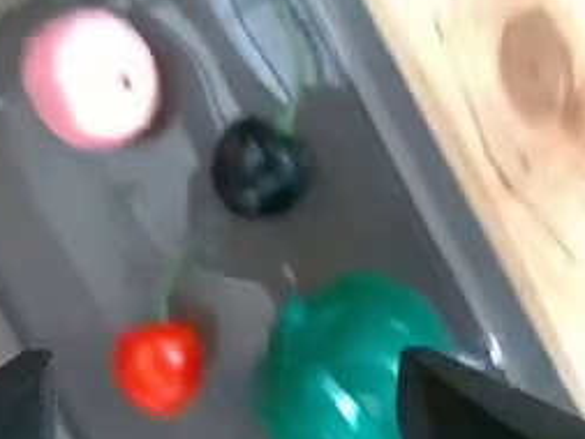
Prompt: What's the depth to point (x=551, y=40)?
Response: 19.8 centimetres.

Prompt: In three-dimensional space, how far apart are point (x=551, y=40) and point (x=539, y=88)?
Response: 1.2 centimetres.

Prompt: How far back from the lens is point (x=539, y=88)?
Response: 20.0 centimetres.

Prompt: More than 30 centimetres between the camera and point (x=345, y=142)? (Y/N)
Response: N.

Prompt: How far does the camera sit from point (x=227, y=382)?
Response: 20.9 centimetres.

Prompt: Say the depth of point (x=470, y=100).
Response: 20.1 centimetres.

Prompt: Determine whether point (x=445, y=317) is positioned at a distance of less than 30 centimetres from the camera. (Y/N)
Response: Y.

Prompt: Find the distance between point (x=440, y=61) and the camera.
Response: 20.0 centimetres.

